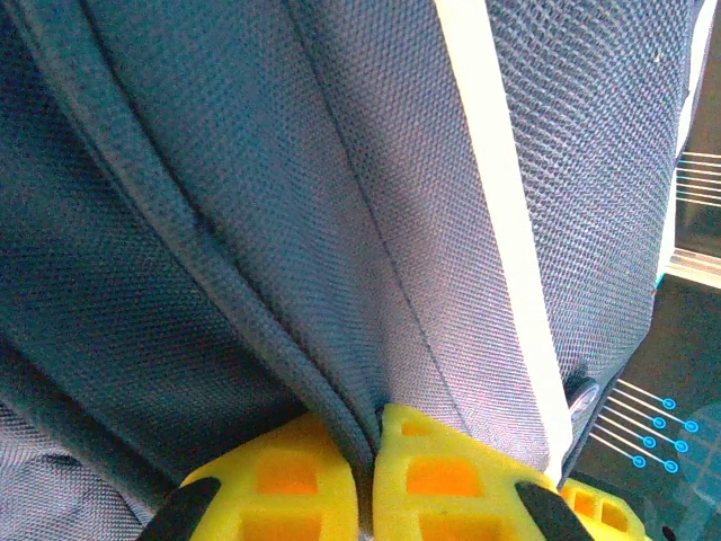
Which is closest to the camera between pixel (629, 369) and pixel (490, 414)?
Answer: Pixel (490, 414)
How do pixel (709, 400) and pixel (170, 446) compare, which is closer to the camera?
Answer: Pixel (170, 446)
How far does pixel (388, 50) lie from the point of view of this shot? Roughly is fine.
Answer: Roughly 7 cm
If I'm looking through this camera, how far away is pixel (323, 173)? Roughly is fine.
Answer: Roughly 8 cm
